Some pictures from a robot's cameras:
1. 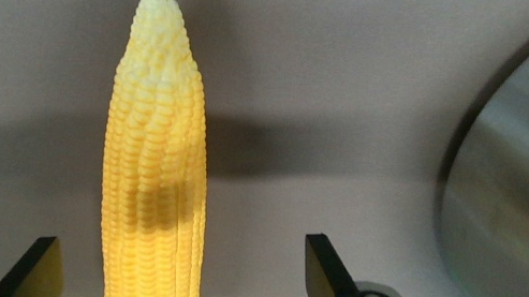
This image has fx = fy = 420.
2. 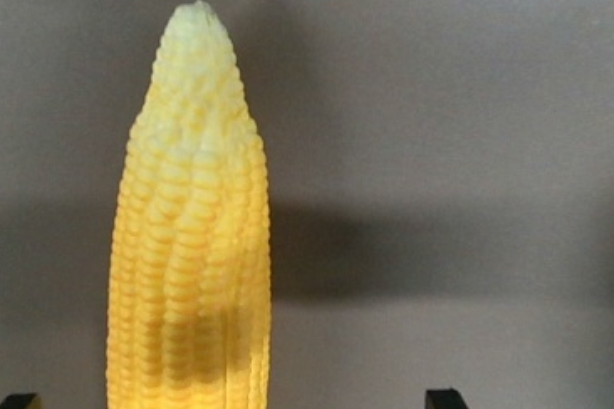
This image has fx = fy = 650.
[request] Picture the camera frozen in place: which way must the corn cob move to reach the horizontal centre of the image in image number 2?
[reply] Right.
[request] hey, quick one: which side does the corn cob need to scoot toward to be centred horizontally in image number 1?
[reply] Right.
